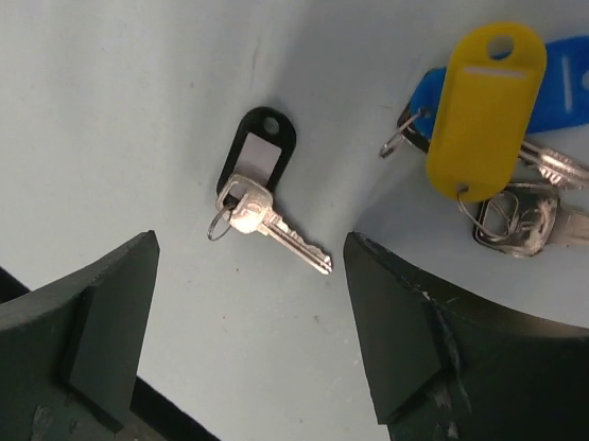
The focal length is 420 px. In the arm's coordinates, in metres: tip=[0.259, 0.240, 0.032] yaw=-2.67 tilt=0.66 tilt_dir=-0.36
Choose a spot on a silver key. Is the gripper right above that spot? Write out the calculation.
Silver key: at (253, 215)
Going straight down, the gripper lands at: (267, 223)
Error right in the picture ≈ -0.005 m
Error up in the picture ≈ 0.004 m
Picture right, in the arm's axes = (cos(yaw), sin(yaw)) = (cos(-2.67), sin(-2.67)) = (-0.891, -0.454)
Picture up, in the arm's axes = (-sin(yaw), cos(yaw)) = (0.454, -0.891)
Move = error right × picture right + error up × picture up = -0.005 × (-0.891, -0.454) + 0.004 × (0.454, -0.891) = (0.006, -0.001) m
New position = tip + move = (0.259, 0.240) + (0.006, -0.001) = (0.265, 0.239) m
Length of the move = √(0.006² + (-0.001)²) = 0.006 m
Lined up (within 0.02 m)? 0.006 < 0.02, so yes
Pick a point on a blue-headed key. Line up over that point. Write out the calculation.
Blue-headed key: at (561, 105)
Going straight down, the gripper lands at: (267, 223)
Error right in the picture ≈ 0.081 m
Error up in the picture ≈ 0.054 m
Picture right, in the arm's axes = (cos(yaw), sin(yaw)) = (cos(-2.67), sin(-2.67)) = (-0.891, -0.454)
Picture up, in the arm's axes = (-sin(yaw), cos(yaw)) = (0.454, -0.891)
Move = error right × picture right + error up × picture up = 0.081 × (-0.891, -0.454) + 0.054 × (0.454, -0.891) = (-0.048, -0.085) m
New position = tip + move = (0.259, 0.240) + (-0.048, -0.085) = (0.211, 0.155) m
Length of the move = √((-0.048)² + (-0.085)²) = 0.098 m
Lined up already (within 0.02 m)? 0.098 ≥ 0.02, so no
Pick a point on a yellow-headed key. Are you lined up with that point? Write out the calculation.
Yellow-headed key: at (488, 96)
Going straight down, the gripper lands at: (267, 223)
Error right in the picture ≈ 0.065 m
Error up in the picture ≈ 0.055 m
Picture right, in the arm's axes = (cos(yaw), sin(yaw)) = (cos(-2.67), sin(-2.67)) = (-0.891, -0.454)
Picture up, in the arm's axes = (-sin(yaw), cos(yaw)) = (0.454, -0.891)
Move = error right × picture right + error up × picture up = 0.065 × (-0.891, -0.454) + 0.055 × (0.454, -0.891) = (-0.033, -0.079) m
New position = tip + move = (0.259, 0.240) + (-0.033, -0.079) = (0.226, 0.161) m
Length of the move = √((-0.033)² + (-0.079)²) = 0.086 m
Lined up (within 0.02 m)? 0.086 ≥ 0.02, so no
